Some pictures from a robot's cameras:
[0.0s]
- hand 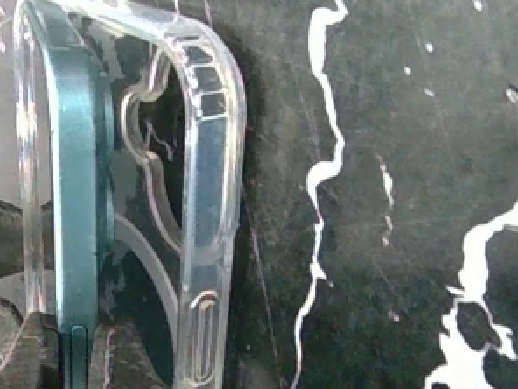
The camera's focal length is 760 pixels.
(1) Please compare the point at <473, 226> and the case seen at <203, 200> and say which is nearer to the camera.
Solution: Looks like the point at <473, 226>.
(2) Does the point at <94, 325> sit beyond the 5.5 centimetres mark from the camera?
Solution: Yes
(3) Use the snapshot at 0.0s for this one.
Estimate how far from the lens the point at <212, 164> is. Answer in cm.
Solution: The depth is 13.9 centimetres.
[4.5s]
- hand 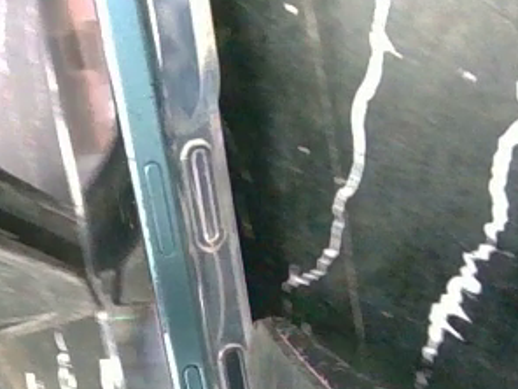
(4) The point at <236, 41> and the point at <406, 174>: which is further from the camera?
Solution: the point at <236, 41>
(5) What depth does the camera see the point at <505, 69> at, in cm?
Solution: Its depth is about 11.0 centimetres.
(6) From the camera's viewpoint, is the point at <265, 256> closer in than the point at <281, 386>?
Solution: No
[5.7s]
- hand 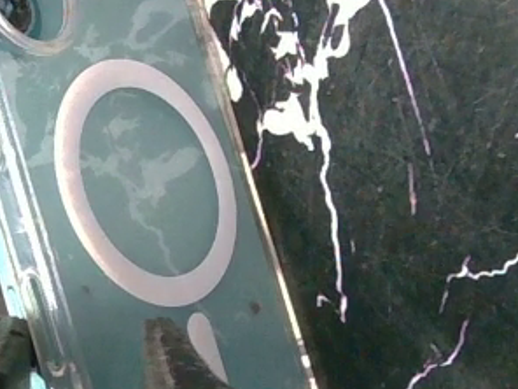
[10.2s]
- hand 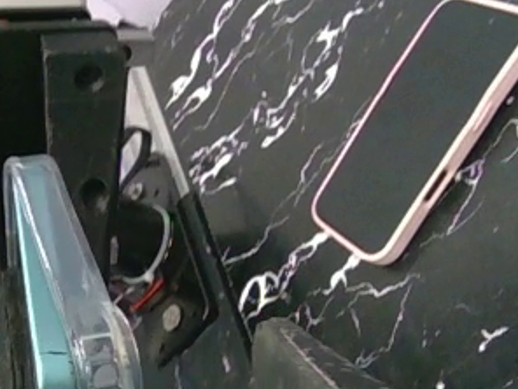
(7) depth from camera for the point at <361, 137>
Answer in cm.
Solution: Roughly 47.4 centimetres.
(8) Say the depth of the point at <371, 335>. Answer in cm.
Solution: 42.6 centimetres or so.
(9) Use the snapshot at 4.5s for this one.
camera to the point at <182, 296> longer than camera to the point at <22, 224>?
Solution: No
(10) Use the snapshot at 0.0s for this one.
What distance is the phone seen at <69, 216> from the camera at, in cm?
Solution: Around 12.1 centimetres.
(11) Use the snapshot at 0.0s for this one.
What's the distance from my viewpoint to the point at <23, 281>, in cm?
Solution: Around 22.3 centimetres.
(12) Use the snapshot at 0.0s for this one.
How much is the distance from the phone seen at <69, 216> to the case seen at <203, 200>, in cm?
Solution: It's about 3.0 centimetres.
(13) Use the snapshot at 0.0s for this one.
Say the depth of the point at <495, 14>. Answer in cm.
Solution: About 10.2 centimetres from the camera.
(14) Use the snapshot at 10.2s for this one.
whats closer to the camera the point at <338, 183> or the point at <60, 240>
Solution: Closer: the point at <60, 240>
